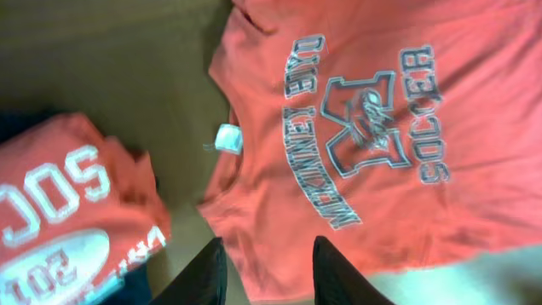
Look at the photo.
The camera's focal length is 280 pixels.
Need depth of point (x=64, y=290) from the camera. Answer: Around 0.267 metres.
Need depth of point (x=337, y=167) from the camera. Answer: Around 0.393 metres.
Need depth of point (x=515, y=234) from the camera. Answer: Around 0.415 metres.
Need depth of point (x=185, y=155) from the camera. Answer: Around 0.378 metres.
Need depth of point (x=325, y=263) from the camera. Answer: Around 0.075 metres.
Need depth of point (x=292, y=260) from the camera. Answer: Around 0.389 metres.
